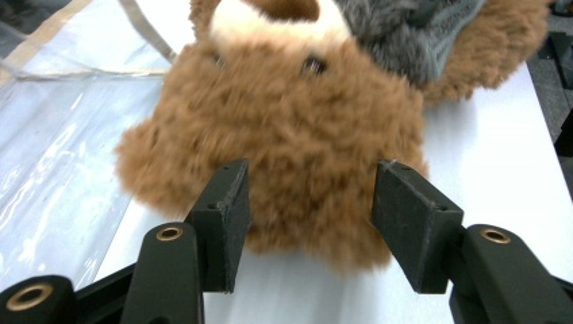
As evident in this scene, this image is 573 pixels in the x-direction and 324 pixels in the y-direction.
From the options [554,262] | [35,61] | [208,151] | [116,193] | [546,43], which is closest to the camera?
[208,151]

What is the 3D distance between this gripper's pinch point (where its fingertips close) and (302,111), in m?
0.027

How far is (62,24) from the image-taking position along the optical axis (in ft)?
1.213

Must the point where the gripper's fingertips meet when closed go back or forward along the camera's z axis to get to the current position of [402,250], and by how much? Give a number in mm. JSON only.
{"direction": "back", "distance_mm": 34}

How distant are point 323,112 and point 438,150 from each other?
126 millimetres

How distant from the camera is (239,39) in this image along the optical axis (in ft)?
0.343

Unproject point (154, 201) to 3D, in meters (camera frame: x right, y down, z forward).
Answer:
(-0.049, 0.015, 0.108)

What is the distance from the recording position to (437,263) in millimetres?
70

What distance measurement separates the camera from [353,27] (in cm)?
12.7

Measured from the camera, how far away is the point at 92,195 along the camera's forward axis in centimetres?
22.2

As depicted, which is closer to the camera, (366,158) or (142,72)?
(366,158)

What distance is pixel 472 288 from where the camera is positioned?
2.41 inches

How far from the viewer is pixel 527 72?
230mm

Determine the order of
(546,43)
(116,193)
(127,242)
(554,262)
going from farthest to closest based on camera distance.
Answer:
(546,43) > (116,193) > (127,242) > (554,262)

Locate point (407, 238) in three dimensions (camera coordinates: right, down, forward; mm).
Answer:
(32, 20, 77)

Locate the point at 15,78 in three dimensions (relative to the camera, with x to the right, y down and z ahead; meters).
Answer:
(-0.295, -0.091, 0.318)

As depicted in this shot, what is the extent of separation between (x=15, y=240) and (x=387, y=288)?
0.836ft

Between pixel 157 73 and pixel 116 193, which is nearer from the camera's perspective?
pixel 116 193

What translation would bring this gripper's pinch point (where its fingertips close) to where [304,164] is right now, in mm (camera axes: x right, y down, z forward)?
(-3, -7, 1)

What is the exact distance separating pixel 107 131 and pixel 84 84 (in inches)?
3.25

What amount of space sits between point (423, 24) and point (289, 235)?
0.112 metres

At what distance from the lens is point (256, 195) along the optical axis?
0.111 m

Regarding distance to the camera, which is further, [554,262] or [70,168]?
[70,168]

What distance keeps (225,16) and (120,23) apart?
31.9cm

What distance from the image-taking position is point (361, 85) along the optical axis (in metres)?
0.119

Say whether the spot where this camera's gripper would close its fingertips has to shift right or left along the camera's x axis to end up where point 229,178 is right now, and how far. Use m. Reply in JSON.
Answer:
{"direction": "left", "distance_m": 0.026}

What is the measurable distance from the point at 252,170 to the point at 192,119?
0.028 m
